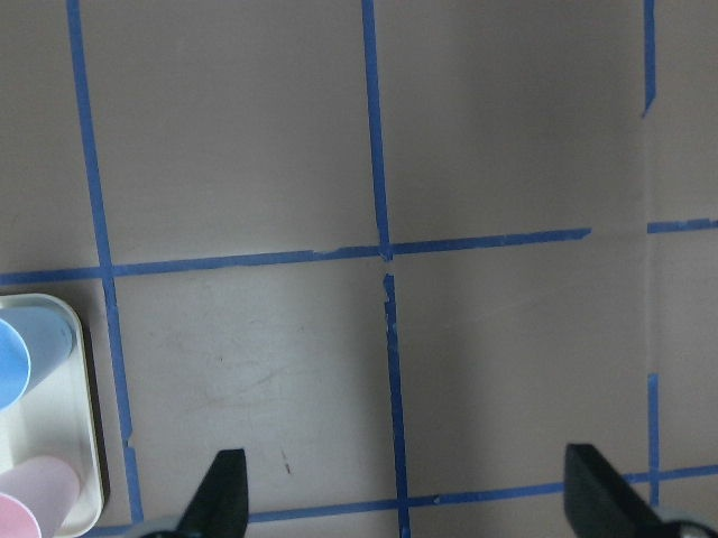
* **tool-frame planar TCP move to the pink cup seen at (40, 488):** left by 26.7 centimeters and down by 14.0 centimeters
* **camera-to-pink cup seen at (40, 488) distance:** 40.7 centimeters
